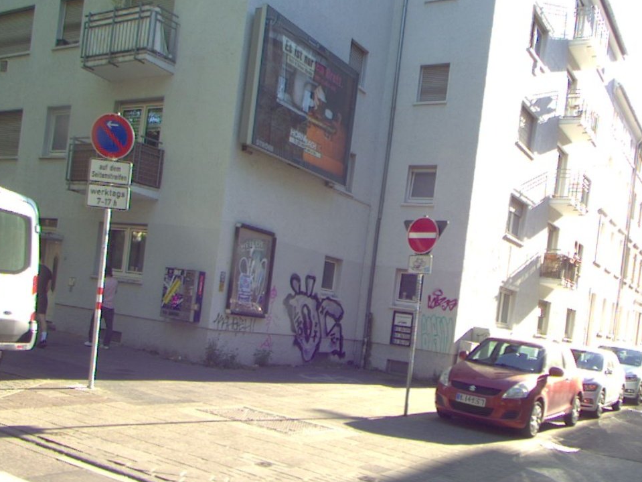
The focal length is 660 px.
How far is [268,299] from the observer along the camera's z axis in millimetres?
15006

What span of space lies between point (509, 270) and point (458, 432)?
1117 centimetres

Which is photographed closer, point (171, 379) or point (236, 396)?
point (236, 396)

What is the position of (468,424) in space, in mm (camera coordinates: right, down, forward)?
(2446, 2919, 10565)

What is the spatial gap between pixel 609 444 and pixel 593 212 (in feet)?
66.9

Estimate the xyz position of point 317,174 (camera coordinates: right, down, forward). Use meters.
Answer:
(-0.06, -1.47, 15.81)

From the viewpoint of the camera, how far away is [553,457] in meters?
8.61

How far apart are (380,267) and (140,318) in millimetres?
6710

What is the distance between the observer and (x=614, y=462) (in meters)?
8.58

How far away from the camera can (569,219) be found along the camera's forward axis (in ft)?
83.7

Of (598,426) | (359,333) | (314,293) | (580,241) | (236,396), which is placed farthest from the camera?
(580,241)

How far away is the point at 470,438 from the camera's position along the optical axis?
923 cm

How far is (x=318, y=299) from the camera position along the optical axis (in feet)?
55.3

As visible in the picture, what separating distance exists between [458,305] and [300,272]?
4.17 meters

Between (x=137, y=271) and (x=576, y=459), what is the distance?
35.4ft

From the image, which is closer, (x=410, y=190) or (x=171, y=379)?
(x=171, y=379)

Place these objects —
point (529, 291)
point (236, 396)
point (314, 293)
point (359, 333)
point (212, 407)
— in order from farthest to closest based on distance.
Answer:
point (529, 291)
point (359, 333)
point (314, 293)
point (236, 396)
point (212, 407)

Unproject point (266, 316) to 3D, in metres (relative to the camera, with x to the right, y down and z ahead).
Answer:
(-1.23, 1.65, 14.99)

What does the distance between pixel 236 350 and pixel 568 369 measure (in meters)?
6.89

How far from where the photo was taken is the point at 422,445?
822cm

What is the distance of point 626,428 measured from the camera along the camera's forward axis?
12.6 m

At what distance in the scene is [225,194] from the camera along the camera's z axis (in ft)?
45.9

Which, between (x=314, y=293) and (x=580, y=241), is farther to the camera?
(x=580, y=241)
